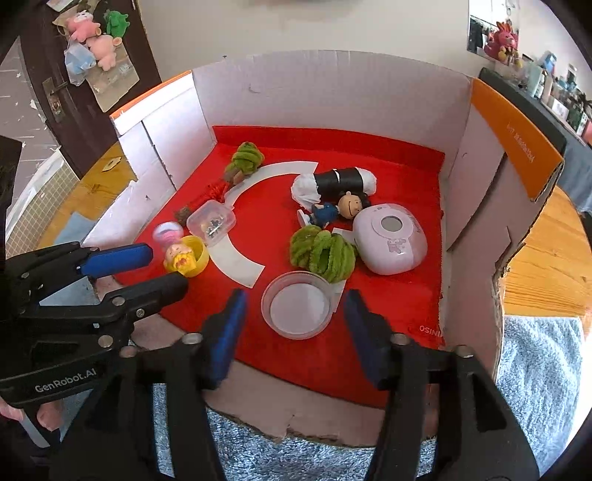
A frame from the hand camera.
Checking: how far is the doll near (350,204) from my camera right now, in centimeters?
15.7

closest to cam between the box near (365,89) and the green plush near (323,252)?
green plush

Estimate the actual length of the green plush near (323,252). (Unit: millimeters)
43

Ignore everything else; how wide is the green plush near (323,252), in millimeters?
25

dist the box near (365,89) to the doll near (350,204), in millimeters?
104

